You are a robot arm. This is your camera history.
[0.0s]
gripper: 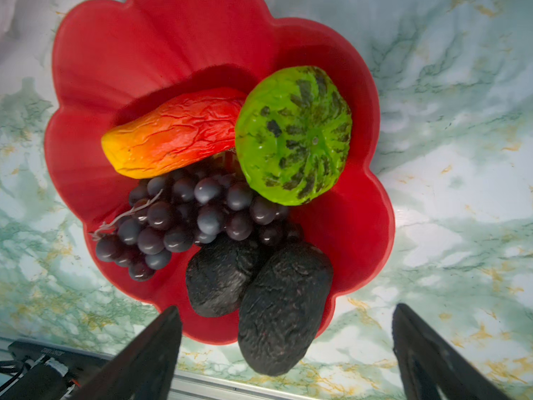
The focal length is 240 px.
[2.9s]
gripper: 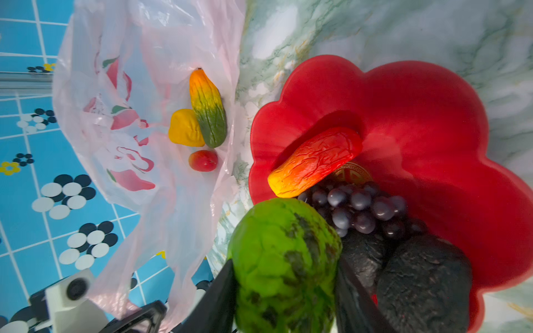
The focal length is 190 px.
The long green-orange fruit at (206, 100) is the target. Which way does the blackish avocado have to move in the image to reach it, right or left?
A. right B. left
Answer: B
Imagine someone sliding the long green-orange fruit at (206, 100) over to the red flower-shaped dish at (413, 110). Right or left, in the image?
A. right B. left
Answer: A
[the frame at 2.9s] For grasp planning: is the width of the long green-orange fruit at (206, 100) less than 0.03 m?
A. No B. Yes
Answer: A
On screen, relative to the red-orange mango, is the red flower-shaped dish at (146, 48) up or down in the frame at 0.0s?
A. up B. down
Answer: A
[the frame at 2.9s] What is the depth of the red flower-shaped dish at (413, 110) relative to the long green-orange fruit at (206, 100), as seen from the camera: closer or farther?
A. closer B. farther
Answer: A
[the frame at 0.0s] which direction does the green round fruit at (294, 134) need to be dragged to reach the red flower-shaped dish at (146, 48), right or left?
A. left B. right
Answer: A
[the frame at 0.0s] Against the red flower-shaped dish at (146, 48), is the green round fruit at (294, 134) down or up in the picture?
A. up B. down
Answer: B
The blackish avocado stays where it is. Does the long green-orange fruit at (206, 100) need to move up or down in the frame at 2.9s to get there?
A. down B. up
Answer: A
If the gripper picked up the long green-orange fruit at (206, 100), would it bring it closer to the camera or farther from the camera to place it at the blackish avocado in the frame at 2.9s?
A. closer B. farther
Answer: A
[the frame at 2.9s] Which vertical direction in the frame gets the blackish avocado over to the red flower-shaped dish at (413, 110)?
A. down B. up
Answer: B
